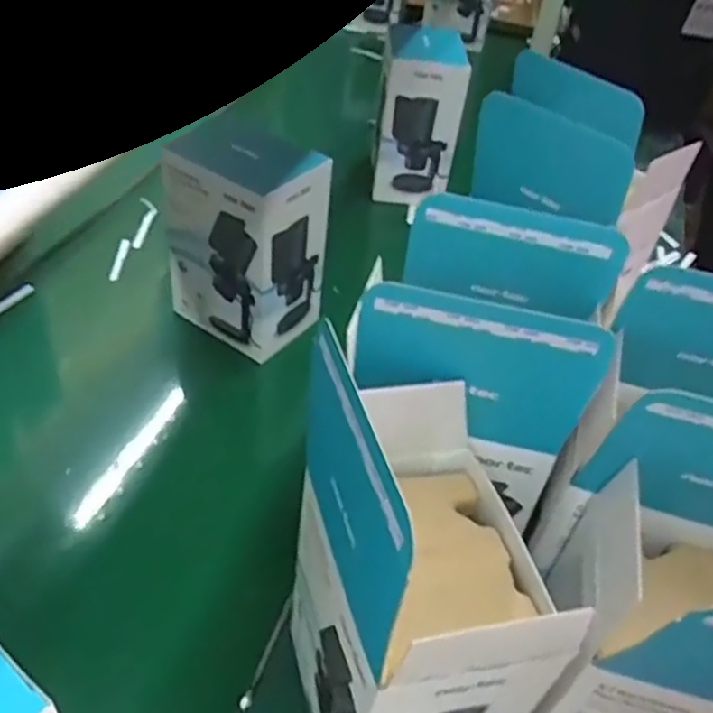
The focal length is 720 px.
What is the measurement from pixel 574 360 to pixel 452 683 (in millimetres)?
192

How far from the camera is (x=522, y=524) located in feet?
1.772

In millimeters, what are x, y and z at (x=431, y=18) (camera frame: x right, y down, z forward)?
(166, -746, 1582)

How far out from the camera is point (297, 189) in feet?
2.444

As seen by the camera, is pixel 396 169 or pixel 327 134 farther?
pixel 327 134

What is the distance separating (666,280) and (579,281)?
6.1 cm

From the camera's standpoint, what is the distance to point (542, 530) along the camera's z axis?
0.533 meters

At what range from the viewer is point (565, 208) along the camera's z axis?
2.085ft

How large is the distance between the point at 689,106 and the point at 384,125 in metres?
0.700

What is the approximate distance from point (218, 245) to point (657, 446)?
1.720 ft

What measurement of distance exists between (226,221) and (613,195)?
0.385m

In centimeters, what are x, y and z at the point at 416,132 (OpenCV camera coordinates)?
(8.9, -33.4, 106.7)

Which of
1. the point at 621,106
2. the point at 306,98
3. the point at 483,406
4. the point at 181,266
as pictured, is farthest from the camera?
the point at 306,98

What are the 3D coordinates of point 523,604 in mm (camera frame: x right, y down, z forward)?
(99, 147, 427)

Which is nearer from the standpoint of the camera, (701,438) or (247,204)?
(701,438)

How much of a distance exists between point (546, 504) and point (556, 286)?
160 millimetres

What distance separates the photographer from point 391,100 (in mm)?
1034

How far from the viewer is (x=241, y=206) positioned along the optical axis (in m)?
0.735

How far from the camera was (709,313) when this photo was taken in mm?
471

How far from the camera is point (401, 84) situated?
1030 millimetres

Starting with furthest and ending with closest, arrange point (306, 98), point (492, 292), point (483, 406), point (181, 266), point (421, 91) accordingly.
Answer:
point (306, 98), point (421, 91), point (181, 266), point (492, 292), point (483, 406)

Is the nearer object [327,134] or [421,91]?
[421,91]

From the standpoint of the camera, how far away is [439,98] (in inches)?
41.10
